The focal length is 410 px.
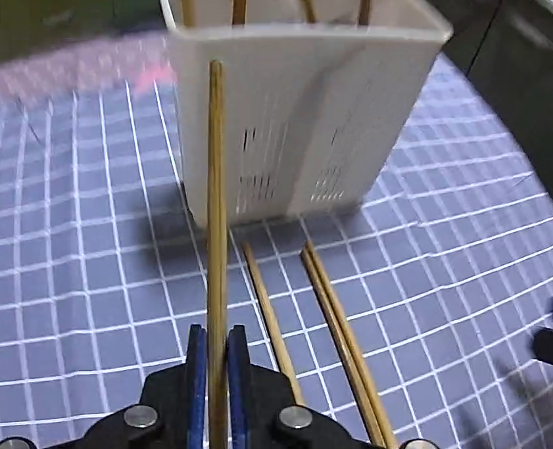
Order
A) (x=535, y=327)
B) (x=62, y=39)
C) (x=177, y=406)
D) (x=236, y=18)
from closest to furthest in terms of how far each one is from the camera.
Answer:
(x=177, y=406)
(x=236, y=18)
(x=535, y=327)
(x=62, y=39)

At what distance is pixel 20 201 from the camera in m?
0.274

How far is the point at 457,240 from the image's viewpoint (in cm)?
31.3

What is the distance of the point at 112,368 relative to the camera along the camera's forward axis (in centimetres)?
22.1

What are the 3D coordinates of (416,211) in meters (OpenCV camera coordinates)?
(0.117, -0.011, 0.324)

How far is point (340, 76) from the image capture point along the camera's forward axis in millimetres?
189

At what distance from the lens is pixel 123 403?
21.1cm

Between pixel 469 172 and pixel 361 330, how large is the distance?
0.204 meters

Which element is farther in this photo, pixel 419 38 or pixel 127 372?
pixel 127 372

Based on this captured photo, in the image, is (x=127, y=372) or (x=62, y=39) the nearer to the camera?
(x=127, y=372)

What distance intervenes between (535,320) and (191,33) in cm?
32.7

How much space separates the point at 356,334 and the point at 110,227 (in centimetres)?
18.7

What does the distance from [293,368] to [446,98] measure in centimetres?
34.7

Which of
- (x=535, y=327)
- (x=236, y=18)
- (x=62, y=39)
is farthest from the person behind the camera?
(x=62, y=39)

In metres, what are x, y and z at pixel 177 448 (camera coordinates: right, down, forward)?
(-0.018, 0.043, 0.068)

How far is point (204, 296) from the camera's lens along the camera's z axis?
0.257 meters

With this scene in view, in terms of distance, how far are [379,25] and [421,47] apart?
0.180 feet

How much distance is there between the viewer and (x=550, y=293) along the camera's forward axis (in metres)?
0.301

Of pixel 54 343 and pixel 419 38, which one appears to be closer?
pixel 419 38

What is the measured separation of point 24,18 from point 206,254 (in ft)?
5.198

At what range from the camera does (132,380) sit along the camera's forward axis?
0.220 metres

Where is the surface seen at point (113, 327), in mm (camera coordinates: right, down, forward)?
(-102, 66, 236)

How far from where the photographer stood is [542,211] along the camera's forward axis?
35.1 centimetres
